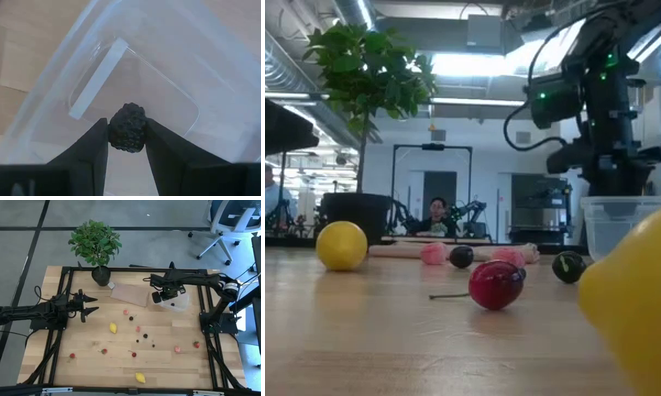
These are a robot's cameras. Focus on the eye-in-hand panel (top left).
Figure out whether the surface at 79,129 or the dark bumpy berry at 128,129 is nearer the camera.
For the dark bumpy berry at 128,129 versus the surface at 79,129, closer to the camera is the dark bumpy berry at 128,129.
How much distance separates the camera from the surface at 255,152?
The range from the camera to the surface at 255,152 is 0.229 metres.
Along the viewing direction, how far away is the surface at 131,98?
Looking through the camera, the surface at 131,98 is about 0.169 metres away.
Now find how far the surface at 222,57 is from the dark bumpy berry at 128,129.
In the real scene, the dark bumpy berry at 128,129 and the surface at 222,57 are separated by 0.133 metres, point to point.
